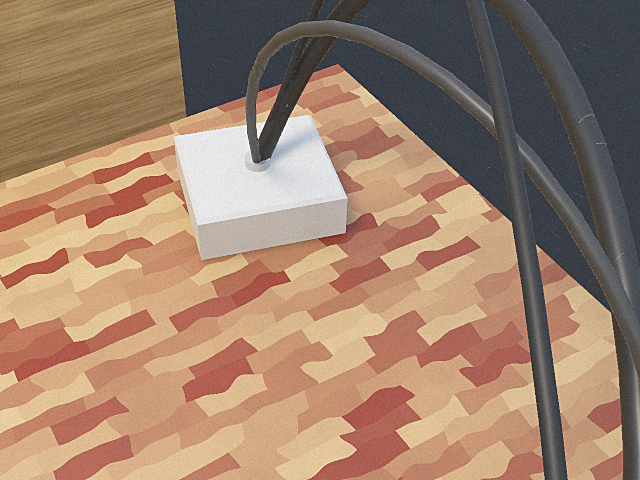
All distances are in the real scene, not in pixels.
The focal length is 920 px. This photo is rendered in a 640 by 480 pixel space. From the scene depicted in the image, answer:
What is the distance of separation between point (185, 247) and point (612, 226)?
27.2 centimetres

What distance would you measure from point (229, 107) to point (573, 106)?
1.043ft

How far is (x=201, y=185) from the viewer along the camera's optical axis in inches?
19.05

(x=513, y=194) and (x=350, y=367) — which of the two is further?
(x=350, y=367)

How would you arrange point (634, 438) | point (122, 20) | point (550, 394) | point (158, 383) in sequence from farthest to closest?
point (122, 20), point (158, 383), point (634, 438), point (550, 394)

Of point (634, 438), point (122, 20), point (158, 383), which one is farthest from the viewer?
point (122, 20)

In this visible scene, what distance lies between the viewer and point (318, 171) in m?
0.49

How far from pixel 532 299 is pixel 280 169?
327mm

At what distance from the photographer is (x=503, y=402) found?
42.7 cm

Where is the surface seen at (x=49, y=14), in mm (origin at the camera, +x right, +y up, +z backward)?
(-237, 198, -808)

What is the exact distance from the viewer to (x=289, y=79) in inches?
18.45

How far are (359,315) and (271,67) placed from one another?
1.68 m

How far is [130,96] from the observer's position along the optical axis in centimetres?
91.2

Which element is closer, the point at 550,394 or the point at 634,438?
the point at 550,394

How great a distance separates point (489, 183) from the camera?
5.981ft

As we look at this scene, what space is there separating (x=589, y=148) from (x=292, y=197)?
21.6cm

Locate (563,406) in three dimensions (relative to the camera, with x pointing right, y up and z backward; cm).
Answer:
(11.3, -7.7, -42.6)

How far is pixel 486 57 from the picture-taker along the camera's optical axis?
0.21 metres

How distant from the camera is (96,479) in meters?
0.40

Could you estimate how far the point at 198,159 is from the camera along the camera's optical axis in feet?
1.64

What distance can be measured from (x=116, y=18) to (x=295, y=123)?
1.292 ft

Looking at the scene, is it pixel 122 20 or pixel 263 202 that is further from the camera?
pixel 122 20

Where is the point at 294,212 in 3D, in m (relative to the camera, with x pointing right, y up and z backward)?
(-0.013, 0.014, -0.479)
